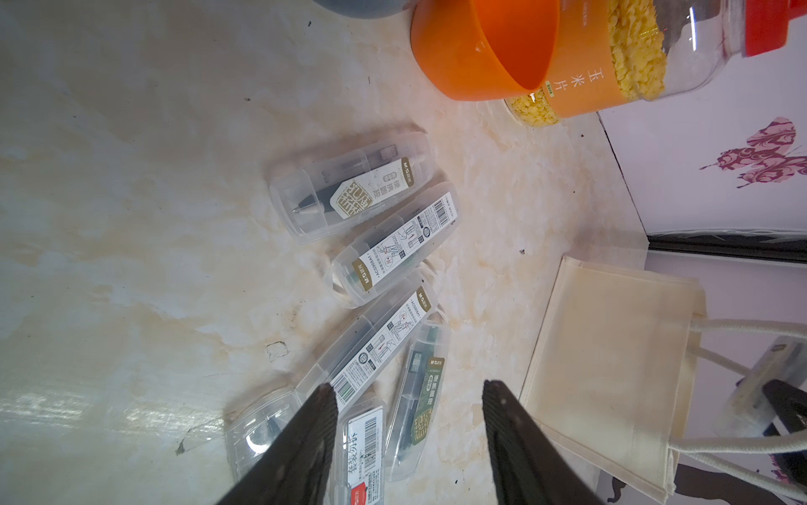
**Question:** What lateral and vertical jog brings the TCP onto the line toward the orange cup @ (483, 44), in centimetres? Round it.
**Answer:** right by 5cm; up by 11cm

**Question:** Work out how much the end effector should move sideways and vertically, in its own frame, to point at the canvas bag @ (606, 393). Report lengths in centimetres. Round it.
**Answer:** right by 24cm; down by 21cm

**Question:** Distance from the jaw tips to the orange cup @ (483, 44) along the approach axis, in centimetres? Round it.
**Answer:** about 16cm

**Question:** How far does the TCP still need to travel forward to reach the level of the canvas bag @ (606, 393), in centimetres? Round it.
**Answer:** about 16cm

